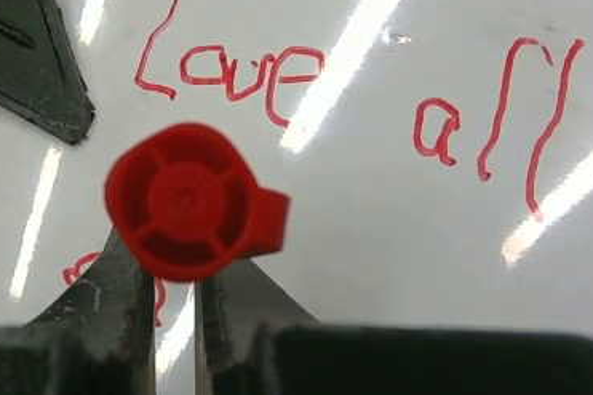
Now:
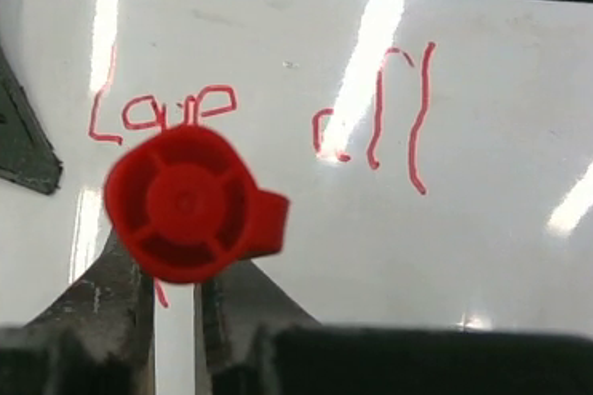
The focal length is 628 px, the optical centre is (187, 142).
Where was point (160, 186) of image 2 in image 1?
moved
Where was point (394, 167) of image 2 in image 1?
[507, 181]
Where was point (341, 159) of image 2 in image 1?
[444, 161]
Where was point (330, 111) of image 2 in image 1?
[440, 101]
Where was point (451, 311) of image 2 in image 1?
hidden
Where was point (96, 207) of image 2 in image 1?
hidden
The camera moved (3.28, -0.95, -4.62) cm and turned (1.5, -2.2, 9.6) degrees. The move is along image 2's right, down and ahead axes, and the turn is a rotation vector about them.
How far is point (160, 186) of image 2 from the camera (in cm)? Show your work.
Match in image 1: it moved, so can't triangulate
Depth by eye ≈ 6.5 cm
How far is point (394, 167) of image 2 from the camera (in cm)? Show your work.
Match in image 1: (507, 181)
Lens distortion: small
Corrected for the turn = (507, 181) rotated by (-1.5, 2.2, -9.6) degrees = (542, 141)
Shift in x = 542 - 394 = 148 px
Pixels from centre = 542 - 187 = 355 px
Depth = (focal length * move right - pixels from centre * move ahead) / shift = (628 * 3.28 - 355 * (-4.62)) / 148 = (2059.84 - (-1640.1)) / 148 = 3699.94 / 148 = 25.0 cm
